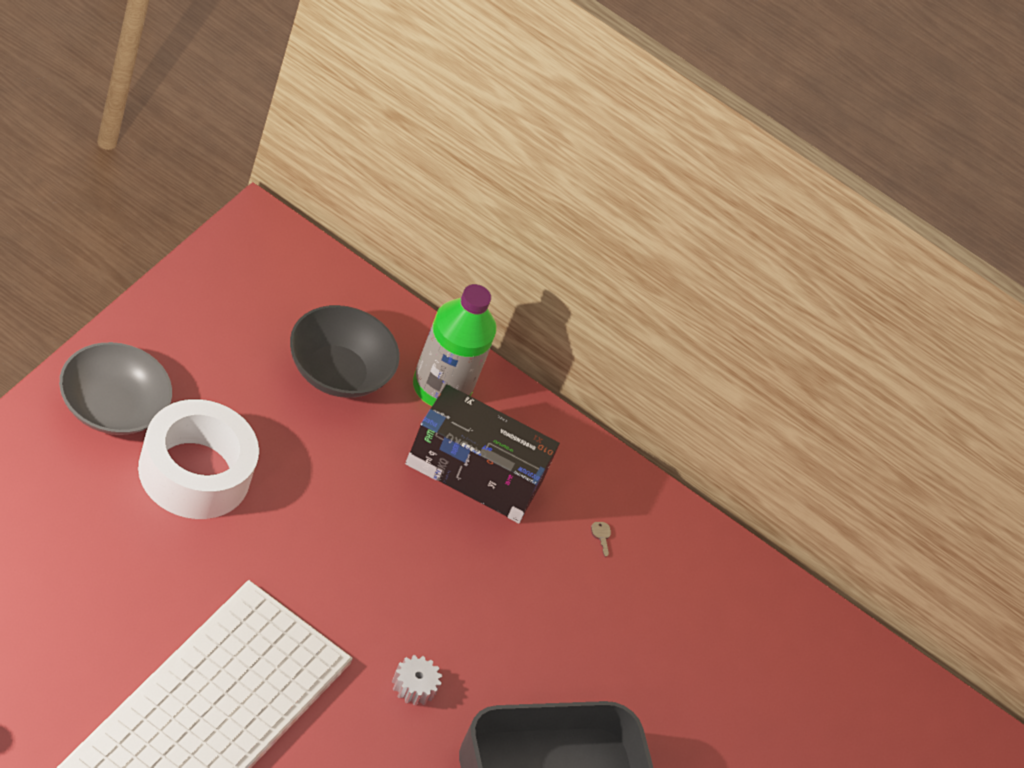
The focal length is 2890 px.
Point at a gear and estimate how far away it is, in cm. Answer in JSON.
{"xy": [416, 680], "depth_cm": 281.8}
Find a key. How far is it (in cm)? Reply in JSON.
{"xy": [601, 534], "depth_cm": 300.9}
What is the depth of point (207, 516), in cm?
289.3
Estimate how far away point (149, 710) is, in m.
2.723
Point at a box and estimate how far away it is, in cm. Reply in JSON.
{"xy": [482, 453], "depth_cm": 294.7}
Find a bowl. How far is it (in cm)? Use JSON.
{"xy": [343, 351], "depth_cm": 307.0}
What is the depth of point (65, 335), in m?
3.891
